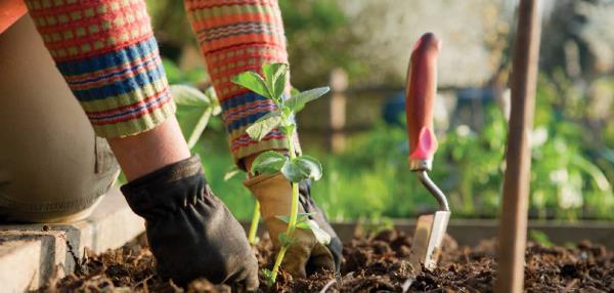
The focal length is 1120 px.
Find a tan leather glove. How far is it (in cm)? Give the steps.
Position in the image: (304, 239)
Edge pixels: (260, 175), (336, 270)
Apparent span = √((336 − 260)² + (270 − 175)²) = 122 px
True span ≈ 13.1 cm
Distance = focal length × true span ÷ apparent span = 1120 × 13.1 ÷ 122 = 120.3 cm
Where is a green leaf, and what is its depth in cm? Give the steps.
Position in the image: (192, 111)
Edge pixels: (188, 86), (195, 143)
Apparent span = √((195 − 188)² + (143 − 86)²) = 57 px
True span ≈ 7.1 cm
Distance = focal length × true span ÷ apparent span = 1120 × 7.1 ÷ 57 = 139.5 cm
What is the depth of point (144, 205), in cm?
103.4
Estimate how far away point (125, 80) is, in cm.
101.7
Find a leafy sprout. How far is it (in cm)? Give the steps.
Position in the image: (279, 160)
Edge pixels: (271, 64), (273, 283)
Apparent span = √((273 − 271)² + (283 − 64)²) = 219 px
True span ≈ 21.6 cm
Distance = focal length × true span ÷ apparent span = 1120 × 21.6 ÷ 219 = 110.5 cm
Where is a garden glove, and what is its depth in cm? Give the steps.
Position in the image: (191, 227)
Edge pixels: (145, 175), (250, 290)
Apparent span = √((250 − 145)² + (290 − 175)²) = 156 px
True span ≈ 14.5 cm
Distance = focal length × true span ÷ apparent span = 1120 × 14.5 ÷ 156 = 104.1 cm
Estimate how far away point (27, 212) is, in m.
1.273
